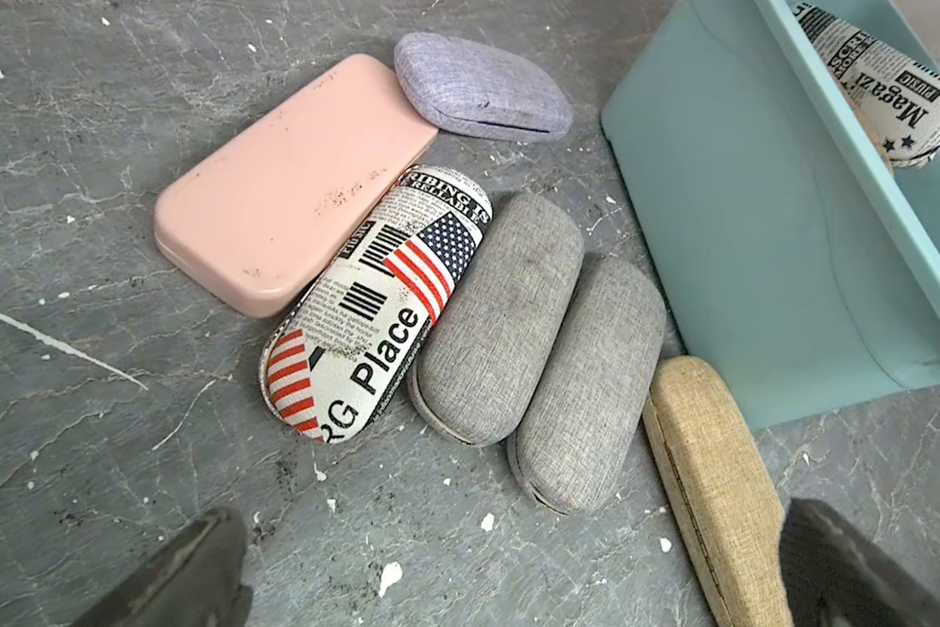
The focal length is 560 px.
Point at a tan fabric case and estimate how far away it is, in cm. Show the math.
Location: (716, 505)
Edge pixels: (682, 538), (779, 502)
Span in pixels = sqrt((779 - 682)**2 + (538 - 502)**2) = 103 px
Real span ~ 6.0 cm
Depth = focal length * real span / span in pixels = 560 * 6.0 / 103 = 32.6 cm
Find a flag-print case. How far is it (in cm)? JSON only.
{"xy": [379, 309], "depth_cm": 26.2}
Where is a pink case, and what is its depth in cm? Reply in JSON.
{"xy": [284, 196], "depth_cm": 27.2}
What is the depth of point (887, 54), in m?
0.379
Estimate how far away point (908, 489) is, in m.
0.449
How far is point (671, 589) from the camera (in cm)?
30.6
